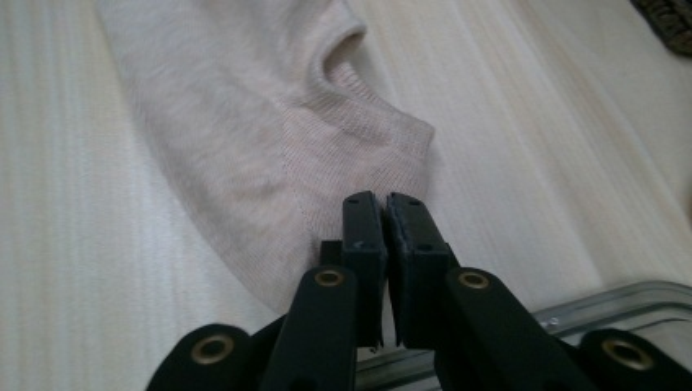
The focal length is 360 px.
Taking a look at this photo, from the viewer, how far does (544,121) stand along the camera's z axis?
0.133 m

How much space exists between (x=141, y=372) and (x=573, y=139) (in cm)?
16.2

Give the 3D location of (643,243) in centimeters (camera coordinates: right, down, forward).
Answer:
(9.9, 1.6, 11.8)

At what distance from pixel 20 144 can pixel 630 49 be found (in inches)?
9.26

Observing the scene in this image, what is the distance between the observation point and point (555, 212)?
120mm

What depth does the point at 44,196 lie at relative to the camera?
11.7 cm

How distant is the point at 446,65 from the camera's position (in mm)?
140

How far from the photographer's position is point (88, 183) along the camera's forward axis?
0.119m

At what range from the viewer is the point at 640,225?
120mm

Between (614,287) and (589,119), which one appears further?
(589,119)

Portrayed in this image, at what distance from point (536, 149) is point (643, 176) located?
39 millimetres

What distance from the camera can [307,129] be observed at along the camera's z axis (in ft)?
0.382

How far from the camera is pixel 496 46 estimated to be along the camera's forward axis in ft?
0.472

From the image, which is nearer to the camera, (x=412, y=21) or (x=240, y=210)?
(x=240, y=210)

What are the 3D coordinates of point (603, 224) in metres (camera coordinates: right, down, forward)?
(0.087, 0.010, 0.119)

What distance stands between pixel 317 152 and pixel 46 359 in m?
0.098
